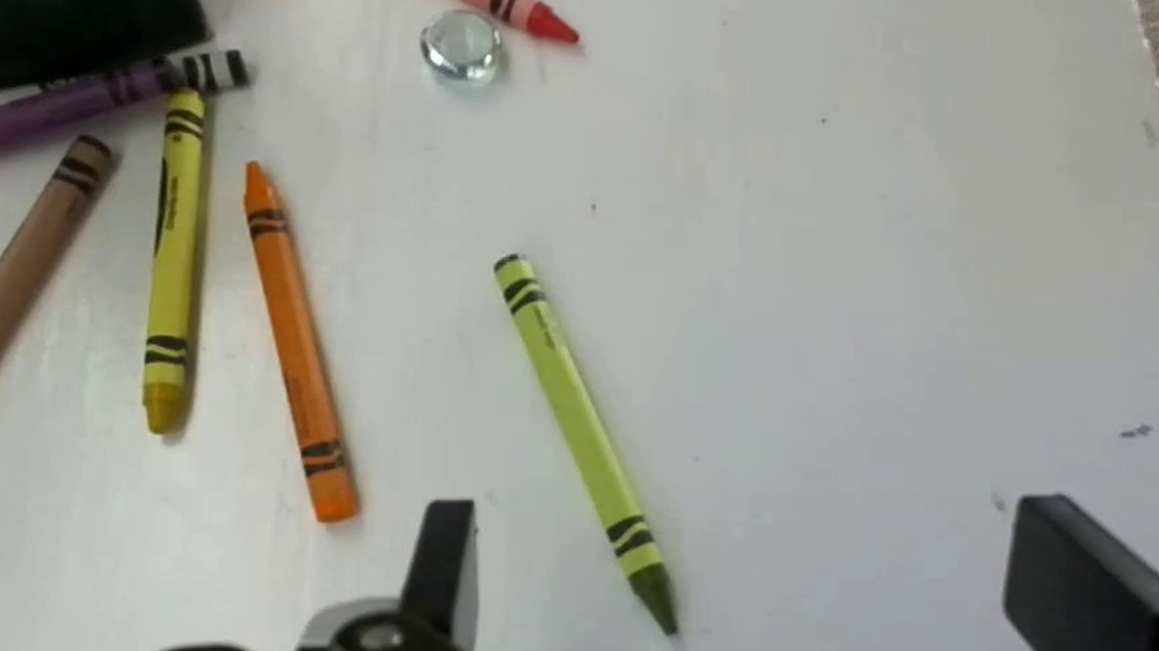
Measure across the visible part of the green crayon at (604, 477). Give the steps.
Physical span: about 9.3 cm
Endpoints: (508, 256), (674, 635)
Span in the image = sqrt((674 - 508)^2 + (635 - 256)^2) = 414 px
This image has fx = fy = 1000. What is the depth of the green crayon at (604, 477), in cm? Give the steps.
Depth = focal length * physical span / span in the image = 1000 * 9.3 / 414 = 22.5 cm
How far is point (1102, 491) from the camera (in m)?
0.222
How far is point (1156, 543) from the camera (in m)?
0.218
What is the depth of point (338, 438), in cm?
21.7
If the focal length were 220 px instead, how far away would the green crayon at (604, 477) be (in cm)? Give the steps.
Depth = focal length * physical span / span in the image = 220 * 9.3 / 414 = 4.9 cm
